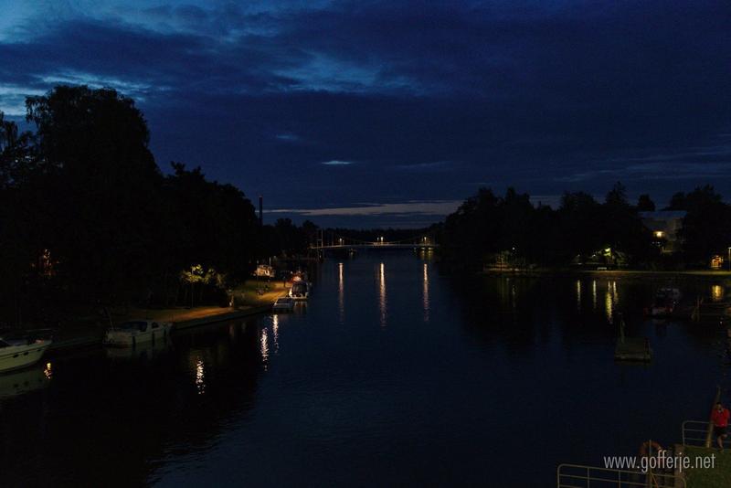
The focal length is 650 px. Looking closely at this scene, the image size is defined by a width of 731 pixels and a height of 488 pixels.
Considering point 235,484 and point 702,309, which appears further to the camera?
point 702,309

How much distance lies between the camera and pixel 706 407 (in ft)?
119

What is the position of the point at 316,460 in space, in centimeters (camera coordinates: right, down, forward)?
(-220, 971, 2908)

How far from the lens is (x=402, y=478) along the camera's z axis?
2691 cm

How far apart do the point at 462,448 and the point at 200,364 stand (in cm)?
2648

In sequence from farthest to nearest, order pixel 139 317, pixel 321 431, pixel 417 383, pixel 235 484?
pixel 139 317
pixel 417 383
pixel 321 431
pixel 235 484

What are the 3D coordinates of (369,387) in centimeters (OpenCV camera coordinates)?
(27, 943, 4241)

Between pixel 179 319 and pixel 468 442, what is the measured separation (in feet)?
156

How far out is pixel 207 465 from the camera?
28391 mm

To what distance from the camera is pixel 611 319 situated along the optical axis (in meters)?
76.0

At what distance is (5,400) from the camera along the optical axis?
127ft

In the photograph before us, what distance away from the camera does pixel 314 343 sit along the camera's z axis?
61.2 meters

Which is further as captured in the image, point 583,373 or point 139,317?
point 139,317

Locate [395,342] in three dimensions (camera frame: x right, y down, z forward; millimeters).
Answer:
(2832, 9369, 61750)

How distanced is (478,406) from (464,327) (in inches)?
1346

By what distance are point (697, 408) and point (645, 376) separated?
9.02m

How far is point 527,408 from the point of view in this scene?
36688 millimetres

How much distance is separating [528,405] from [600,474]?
10.7 m

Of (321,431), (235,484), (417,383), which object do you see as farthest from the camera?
(417,383)

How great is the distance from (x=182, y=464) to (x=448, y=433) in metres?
12.9

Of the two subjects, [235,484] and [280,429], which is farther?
[280,429]

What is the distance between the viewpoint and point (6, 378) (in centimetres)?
4491

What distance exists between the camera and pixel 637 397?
38969 mm
